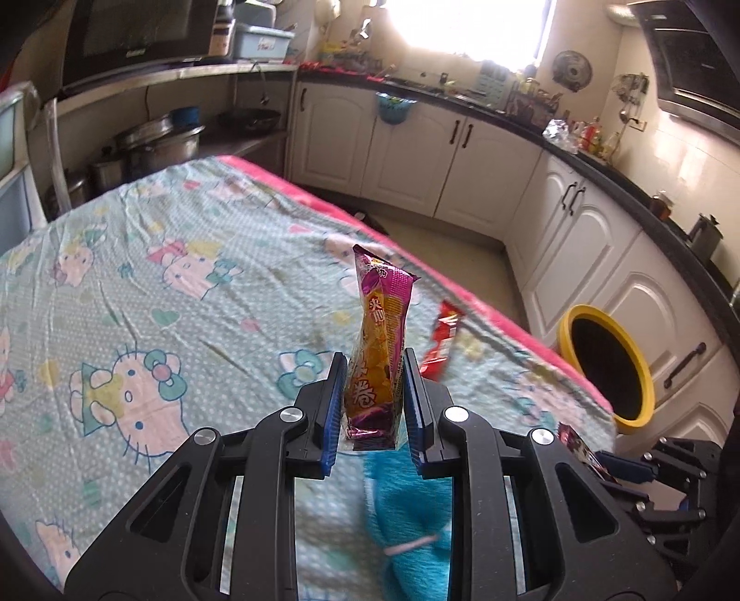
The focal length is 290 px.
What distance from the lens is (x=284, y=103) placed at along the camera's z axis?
116.1 cm

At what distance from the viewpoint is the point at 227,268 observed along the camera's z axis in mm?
264

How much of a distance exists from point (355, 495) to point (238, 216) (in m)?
0.34

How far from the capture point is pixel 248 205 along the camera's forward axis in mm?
356

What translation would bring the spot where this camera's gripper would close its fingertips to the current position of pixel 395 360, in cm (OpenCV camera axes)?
(1.0, -1.0, -2.6)

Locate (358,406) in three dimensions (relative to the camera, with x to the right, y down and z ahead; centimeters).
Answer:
(-0.4, 4.1, 10.0)

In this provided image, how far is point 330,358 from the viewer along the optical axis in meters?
0.22

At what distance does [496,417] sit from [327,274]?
0.686 ft

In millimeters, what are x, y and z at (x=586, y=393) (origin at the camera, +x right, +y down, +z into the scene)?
(239, 109, 233)

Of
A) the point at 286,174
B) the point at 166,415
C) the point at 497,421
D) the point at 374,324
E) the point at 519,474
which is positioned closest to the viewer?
the point at 519,474

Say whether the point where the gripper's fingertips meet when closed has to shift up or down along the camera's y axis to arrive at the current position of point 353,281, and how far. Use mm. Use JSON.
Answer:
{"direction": "up", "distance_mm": 48}

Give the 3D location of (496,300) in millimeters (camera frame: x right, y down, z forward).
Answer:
(589, 29, 1240)

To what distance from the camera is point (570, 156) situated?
2.658 feet

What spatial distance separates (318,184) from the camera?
1.48 meters

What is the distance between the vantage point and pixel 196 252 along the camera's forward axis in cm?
27.1

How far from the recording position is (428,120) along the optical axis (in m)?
1.13

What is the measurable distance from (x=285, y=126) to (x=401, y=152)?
61.4cm

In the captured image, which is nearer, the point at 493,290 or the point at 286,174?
the point at 493,290

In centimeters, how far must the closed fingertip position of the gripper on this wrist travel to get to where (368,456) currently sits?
5.9

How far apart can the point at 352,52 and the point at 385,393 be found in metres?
1.84

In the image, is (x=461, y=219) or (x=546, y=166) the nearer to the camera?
(x=546, y=166)

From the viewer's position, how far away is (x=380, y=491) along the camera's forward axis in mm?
126

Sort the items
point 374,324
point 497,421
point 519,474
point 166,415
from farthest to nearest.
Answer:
point 497,421 > point 166,415 > point 374,324 > point 519,474

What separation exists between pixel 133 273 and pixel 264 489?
295mm

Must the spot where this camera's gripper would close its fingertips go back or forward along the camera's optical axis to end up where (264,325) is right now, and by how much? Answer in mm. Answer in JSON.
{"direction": "forward", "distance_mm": 97}

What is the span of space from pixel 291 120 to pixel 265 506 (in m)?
1.55

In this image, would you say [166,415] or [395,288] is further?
[166,415]
